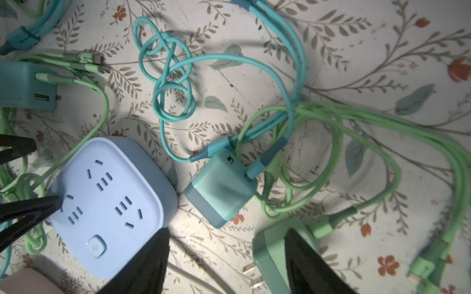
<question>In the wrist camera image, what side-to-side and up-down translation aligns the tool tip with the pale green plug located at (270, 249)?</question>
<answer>1.3 in to the right / 1.4 in down</answer>
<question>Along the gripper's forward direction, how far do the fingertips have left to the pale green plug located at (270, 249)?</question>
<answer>0.6 in</answer>
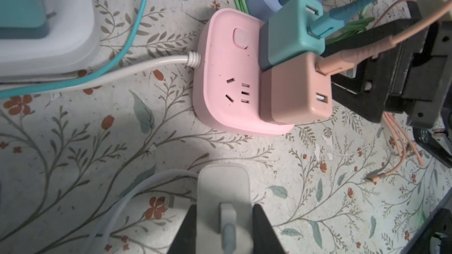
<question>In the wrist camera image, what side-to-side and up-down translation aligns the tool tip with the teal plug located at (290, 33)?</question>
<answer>1.9 in to the right / 2.8 in up</answer>
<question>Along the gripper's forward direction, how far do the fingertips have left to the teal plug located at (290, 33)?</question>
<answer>3.2 in</answer>
